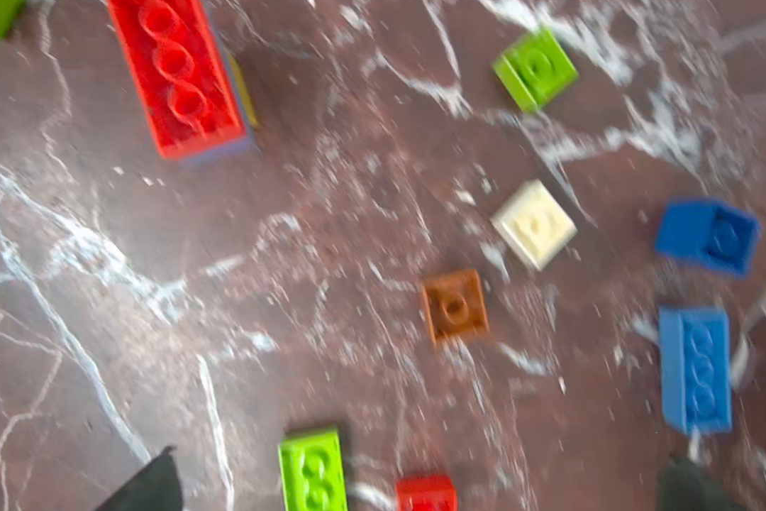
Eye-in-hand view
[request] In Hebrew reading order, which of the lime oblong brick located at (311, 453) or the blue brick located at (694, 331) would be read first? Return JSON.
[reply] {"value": "the blue brick"}
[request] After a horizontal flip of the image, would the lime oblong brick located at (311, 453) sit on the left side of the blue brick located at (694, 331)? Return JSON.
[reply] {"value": "no"}
